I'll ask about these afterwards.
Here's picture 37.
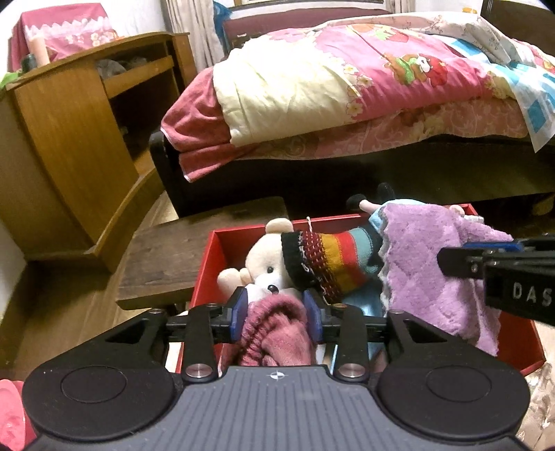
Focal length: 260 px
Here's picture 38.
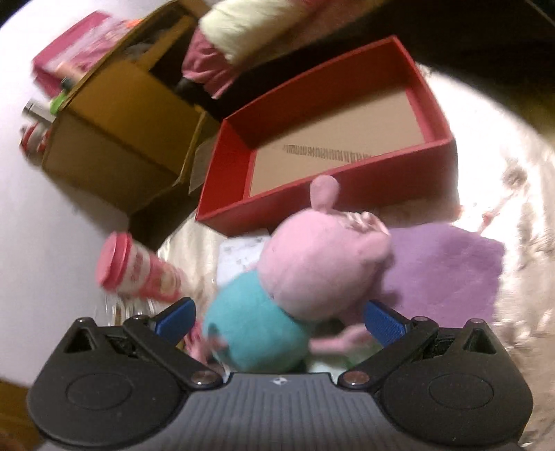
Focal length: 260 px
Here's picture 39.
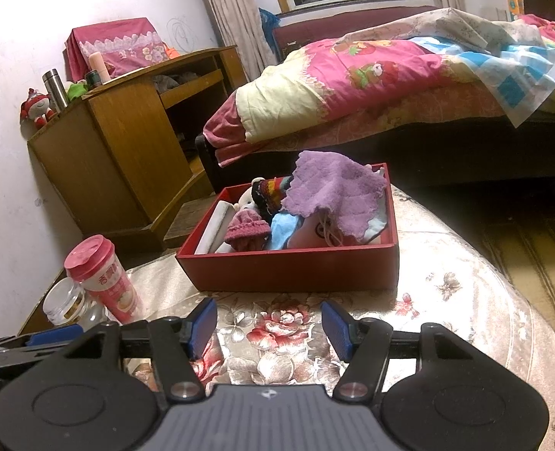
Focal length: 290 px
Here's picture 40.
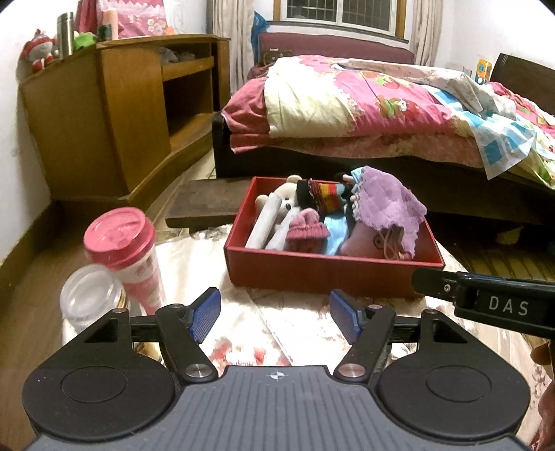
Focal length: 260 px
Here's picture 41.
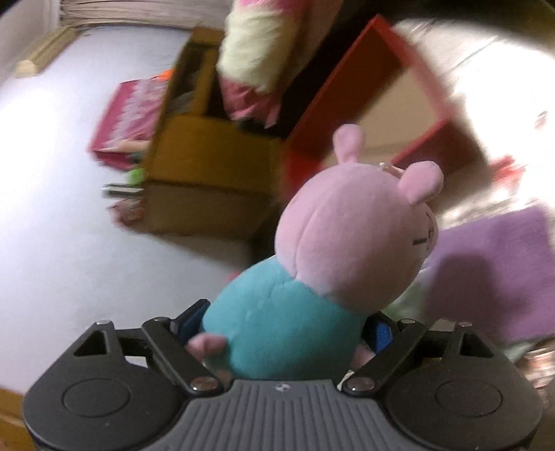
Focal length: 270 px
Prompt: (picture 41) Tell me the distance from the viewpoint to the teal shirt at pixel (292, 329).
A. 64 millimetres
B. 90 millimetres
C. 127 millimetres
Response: B

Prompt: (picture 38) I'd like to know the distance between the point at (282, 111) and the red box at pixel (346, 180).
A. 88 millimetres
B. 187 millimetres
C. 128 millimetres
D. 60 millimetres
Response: B

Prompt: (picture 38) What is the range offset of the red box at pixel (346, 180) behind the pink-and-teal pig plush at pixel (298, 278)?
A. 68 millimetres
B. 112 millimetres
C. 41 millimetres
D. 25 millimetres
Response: A

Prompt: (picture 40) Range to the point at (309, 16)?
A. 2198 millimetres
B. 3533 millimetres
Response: A

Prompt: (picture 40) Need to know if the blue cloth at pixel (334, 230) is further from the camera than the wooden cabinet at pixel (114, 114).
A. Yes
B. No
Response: B

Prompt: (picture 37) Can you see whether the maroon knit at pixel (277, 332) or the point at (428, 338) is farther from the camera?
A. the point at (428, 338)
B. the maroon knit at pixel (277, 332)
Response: B

